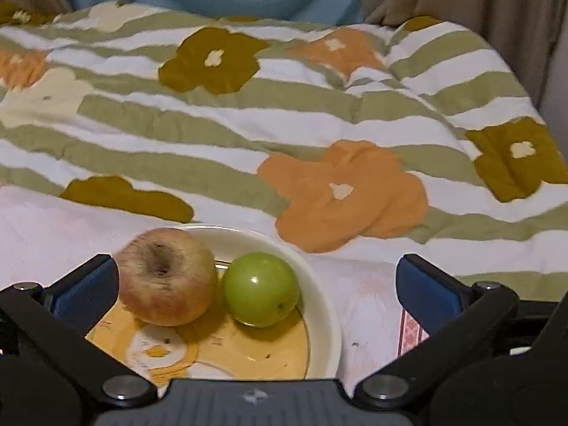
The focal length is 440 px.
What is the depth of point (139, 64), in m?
1.045
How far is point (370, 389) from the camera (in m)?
0.057
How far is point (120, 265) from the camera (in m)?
0.285
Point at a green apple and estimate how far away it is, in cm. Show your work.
Pixel: (258, 283)
Edge pixels: (226, 305), (294, 271)
Size in the image = sqrt((294 - 226)^2 + (305 - 271)^2) = 76 px
True size ≈ 5.4 cm
Depth = focal length * true size / size in the image = 440 * 5.4 / 76 = 31.3 cm
